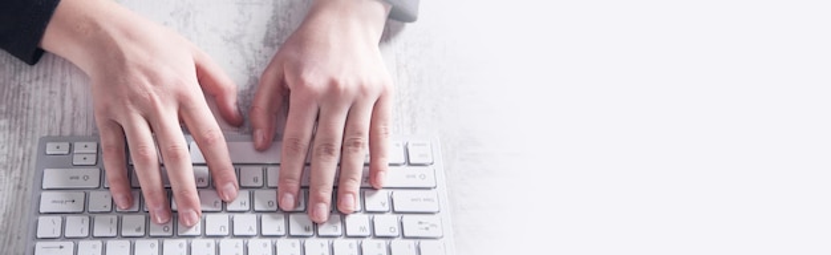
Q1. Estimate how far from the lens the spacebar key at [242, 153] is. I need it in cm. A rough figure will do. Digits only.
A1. 78

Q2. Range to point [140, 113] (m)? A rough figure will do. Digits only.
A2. 0.77

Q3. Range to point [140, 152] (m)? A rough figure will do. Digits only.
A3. 0.75

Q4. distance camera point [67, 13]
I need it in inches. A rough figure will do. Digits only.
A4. 32

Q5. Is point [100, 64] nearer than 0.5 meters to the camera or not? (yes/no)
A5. No.

